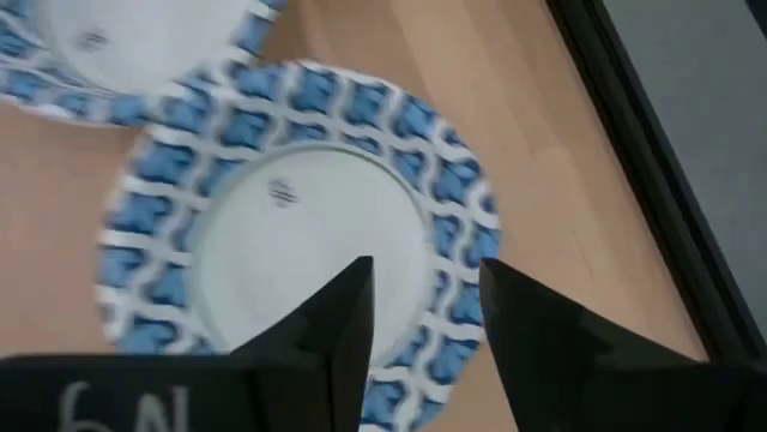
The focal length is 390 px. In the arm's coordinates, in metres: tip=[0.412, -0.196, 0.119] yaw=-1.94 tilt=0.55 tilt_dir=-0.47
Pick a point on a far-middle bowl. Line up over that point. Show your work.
Far-middle bowl: pixel (300, 240)
Spot straight below the gripper: (390, 284)
Error right in the image ~ -0.049 m
Error up in the image ~ 0.023 m
Image right, in the arm's axes = (cos(yaw), sin(yaw)) = (cos(-1.94), sin(-1.94)) = (-0.361, -0.933)
Image up, in the arm's axes = (-sin(yaw), cos(yaw)) = (0.933, -0.361)
Move = error right * image right + error up * image up = -0.049 * (-0.361, -0.933) + 0.023 * (0.933, -0.361) = (0.039, 0.037) m
New position = tip + move = (0.412, -0.196) + (0.039, 0.037) = (0.451, -0.159) m
Length of the move = sqrt(0.039**2 + 0.037**2) = 0.054 m
Lined up to begin with (within 0.02 m)? 0.054 >= 0.02, so no
